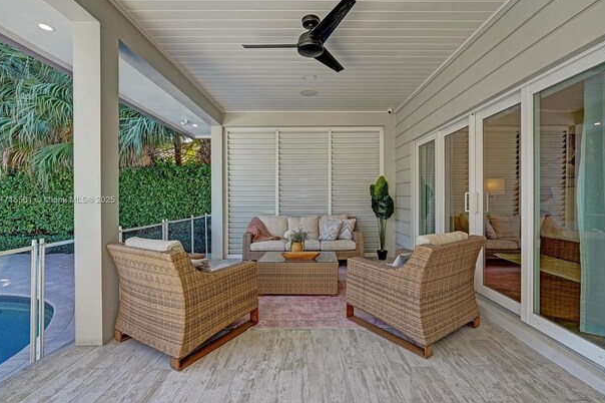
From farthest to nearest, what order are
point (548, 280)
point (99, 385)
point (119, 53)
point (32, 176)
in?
point (32, 176)
point (119, 53)
point (548, 280)
point (99, 385)

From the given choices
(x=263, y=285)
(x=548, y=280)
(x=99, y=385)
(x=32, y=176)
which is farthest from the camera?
(x=32, y=176)

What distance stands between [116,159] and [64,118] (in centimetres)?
403

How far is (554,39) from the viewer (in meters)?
2.02

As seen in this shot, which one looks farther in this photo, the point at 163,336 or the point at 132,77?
the point at 132,77

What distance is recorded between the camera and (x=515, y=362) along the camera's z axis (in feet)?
6.70

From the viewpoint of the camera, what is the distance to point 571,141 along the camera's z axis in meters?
2.02

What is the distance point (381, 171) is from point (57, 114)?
6.14m

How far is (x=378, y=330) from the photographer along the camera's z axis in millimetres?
2531

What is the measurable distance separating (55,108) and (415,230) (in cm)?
672

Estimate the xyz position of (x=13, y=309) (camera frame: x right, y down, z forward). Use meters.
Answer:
(-3.14, 1.17, 3.13)

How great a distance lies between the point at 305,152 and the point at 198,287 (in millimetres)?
4118

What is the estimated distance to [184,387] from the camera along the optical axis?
6.01ft

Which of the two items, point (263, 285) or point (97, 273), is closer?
point (97, 273)

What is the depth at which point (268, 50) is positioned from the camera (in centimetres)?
324

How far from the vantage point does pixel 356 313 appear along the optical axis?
3.00 m

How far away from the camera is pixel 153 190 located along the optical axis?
651 centimetres

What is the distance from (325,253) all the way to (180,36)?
10.3 feet

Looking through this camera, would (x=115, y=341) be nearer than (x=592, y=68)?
No

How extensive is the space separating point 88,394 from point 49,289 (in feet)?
7.46

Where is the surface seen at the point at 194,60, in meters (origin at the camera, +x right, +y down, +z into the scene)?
(-1.34, -1.76, 3.54)

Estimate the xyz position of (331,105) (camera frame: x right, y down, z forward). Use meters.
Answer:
(0.54, -1.78, 5.23)

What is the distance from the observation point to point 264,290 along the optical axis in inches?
138
